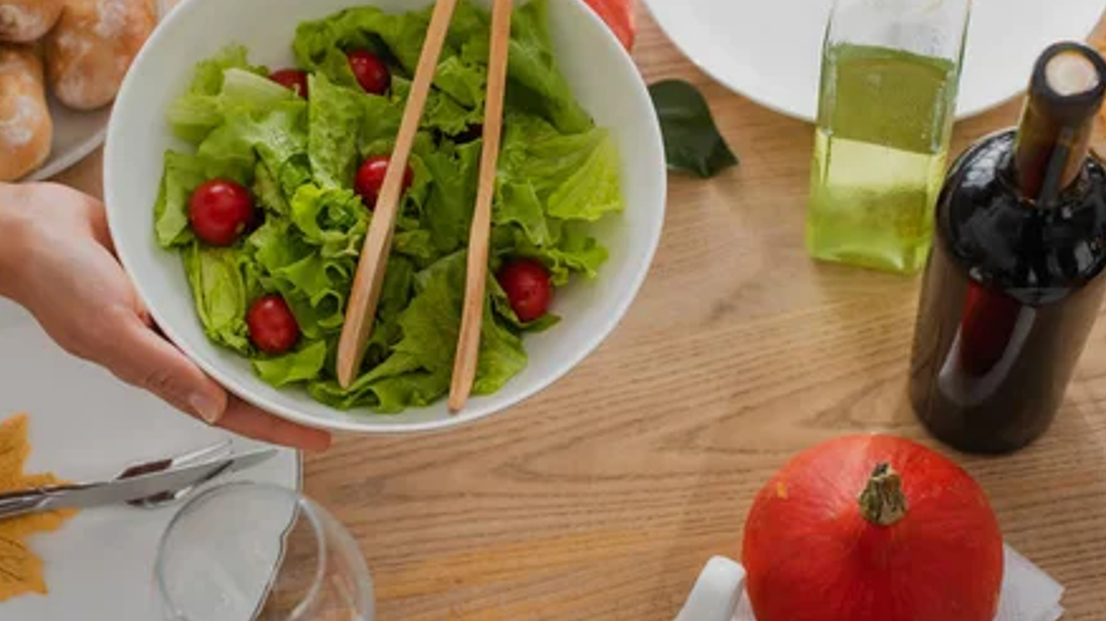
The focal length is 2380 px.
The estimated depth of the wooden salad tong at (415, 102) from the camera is 1133 mm.
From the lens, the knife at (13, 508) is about 1185 mm away.
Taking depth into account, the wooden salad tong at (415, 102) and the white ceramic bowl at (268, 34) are 116 mm apart.
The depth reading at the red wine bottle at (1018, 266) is 1061 mm.
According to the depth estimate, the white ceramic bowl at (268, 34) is 1210 mm from the camera.
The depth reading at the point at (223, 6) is 1185 mm.
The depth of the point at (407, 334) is 1119 mm.
